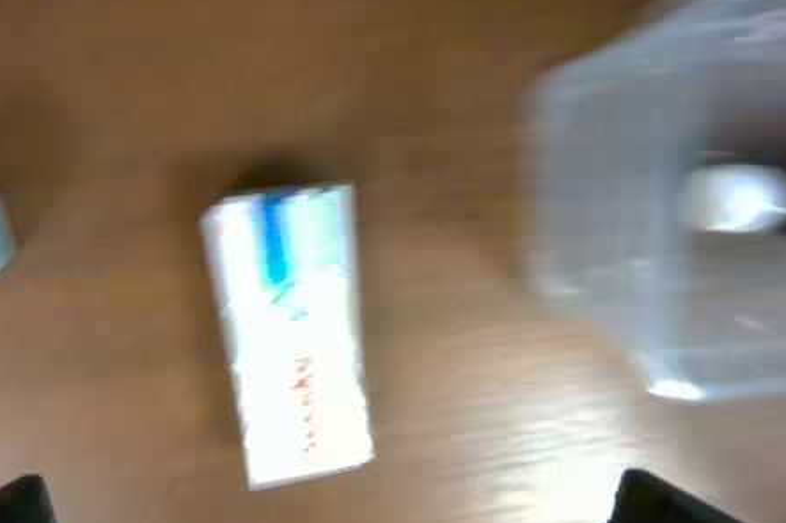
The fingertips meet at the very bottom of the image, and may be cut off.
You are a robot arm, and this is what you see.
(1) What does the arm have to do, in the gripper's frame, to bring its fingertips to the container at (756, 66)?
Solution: 0.205 m right / 0.053 m up / 0.231 m forward
